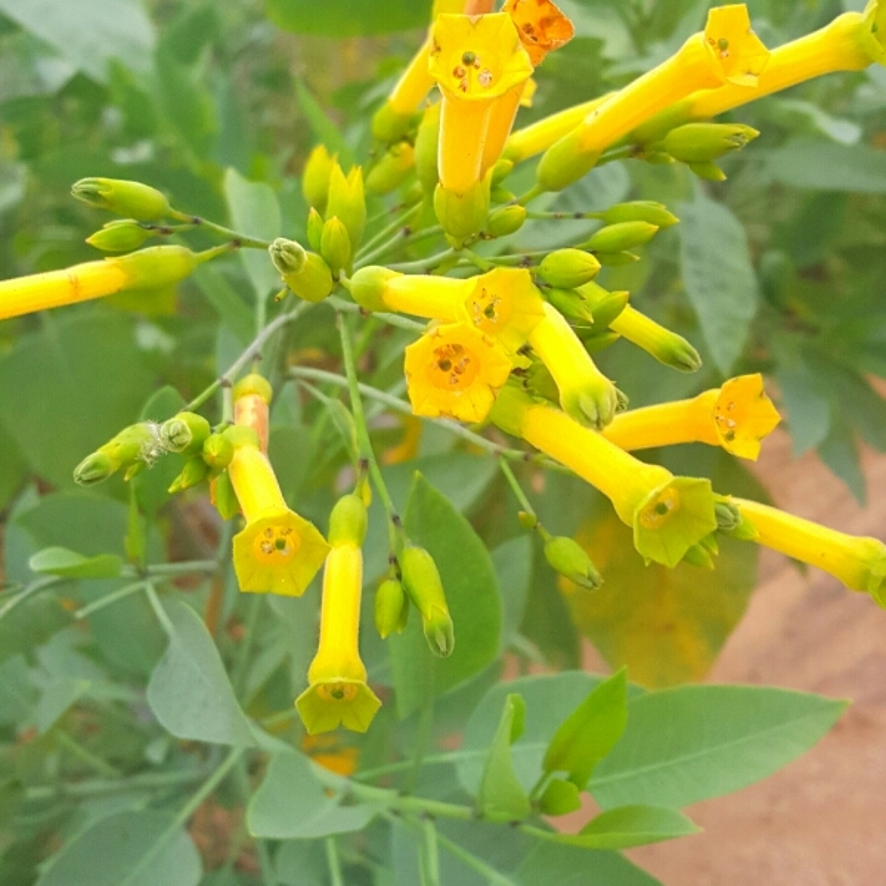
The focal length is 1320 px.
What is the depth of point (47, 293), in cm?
18.7
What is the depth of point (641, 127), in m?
0.196
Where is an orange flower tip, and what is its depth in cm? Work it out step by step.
Position in the image: (455, 372)
Endpoints: (406, 383), (510, 361)
Size in pixels = √((510 - 406)² + (383 - 361)²) = 106 px
Physical size ≈ 1.3 cm
Depth = focal length × physical size / size in pixels = 1320 × 1.3 / 106 = 16.2 cm
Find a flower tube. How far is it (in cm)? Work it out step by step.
Position in the image: (340, 634)
Endpoints: (334, 728), (349, 495)
Size in pixels = √((349 - 334)² + (728 - 495)²) = 233 px
Physical size ≈ 3.2 cm
Depth = focal length × physical size / size in pixels = 1320 × 3.2 / 233 = 18.1 cm
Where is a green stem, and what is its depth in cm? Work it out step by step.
Position in the image: (365, 436)
Endpoints: (338, 315), (397, 551)
Size in pixels = √((397 - 338)² + (551 - 315)²) = 243 px
Physical size ≈ 3.6 cm
Depth = focal length × physical size / size in pixels = 1320 × 3.6 / 243 = 19.6 cm
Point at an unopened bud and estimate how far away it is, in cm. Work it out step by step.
Position in the image: (123, 198)
Endpoints: (71, 188), (170, 210)
Size in pixels = √((170 - 71)² + (210 - 188)²) = 101 px
Physical size ≈ 1.5 cm
Depth = focal length × physical size / size in pixels = 1320 × 1.5 / 101 = 19.6 cm
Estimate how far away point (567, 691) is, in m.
0.233
